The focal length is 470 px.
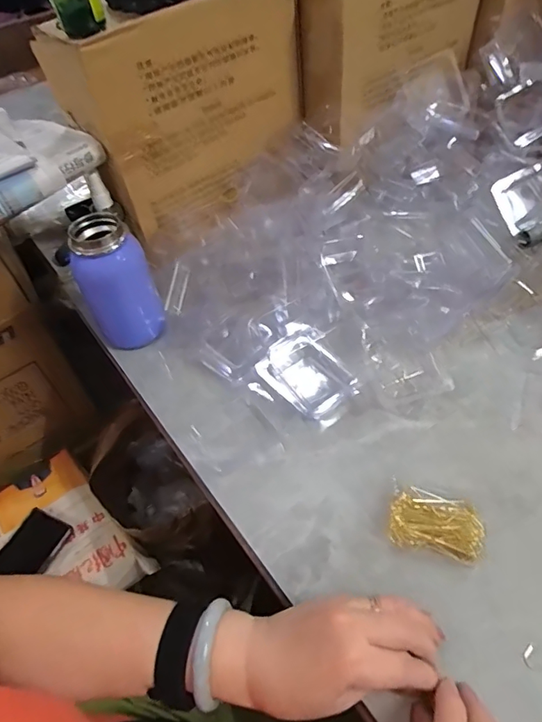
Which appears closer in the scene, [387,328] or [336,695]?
[336,695]

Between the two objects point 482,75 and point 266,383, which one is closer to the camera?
point 266,383

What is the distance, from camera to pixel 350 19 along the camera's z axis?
555 mm

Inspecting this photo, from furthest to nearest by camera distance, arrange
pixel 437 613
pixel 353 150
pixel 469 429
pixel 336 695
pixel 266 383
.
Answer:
pixel 353 150 → pixel 266 383 → pixel 469 429 → pixel 437 613 → pixel 336 695

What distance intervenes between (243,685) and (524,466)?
11.45 inches

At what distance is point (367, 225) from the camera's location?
579 mm

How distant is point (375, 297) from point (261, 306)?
0.436 ft

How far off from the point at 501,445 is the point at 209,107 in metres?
0.50

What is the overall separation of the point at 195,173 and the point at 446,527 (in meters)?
0.51

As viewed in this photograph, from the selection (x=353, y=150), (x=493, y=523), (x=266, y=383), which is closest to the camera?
(x=493, y=523)

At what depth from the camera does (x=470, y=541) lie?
367 mm

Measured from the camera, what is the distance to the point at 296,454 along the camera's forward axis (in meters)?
0.45

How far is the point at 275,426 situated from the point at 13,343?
1.355 feet

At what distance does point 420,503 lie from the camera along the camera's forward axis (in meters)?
0.39

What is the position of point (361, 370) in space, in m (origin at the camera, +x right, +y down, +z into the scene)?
(0.096, 0.011, 0.501)

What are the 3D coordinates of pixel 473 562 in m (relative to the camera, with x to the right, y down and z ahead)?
(0.157, 0.157, 0.367)

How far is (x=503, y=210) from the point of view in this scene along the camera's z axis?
0.61 m

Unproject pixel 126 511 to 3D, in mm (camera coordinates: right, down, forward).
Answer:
(-253, 263, 825)

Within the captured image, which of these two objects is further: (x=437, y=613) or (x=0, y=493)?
(x=0, y=493)

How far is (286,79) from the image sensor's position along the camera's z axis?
61.5 cm

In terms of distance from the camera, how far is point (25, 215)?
69.8cm

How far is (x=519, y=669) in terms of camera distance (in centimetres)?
32.2

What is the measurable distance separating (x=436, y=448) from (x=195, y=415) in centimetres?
23.7
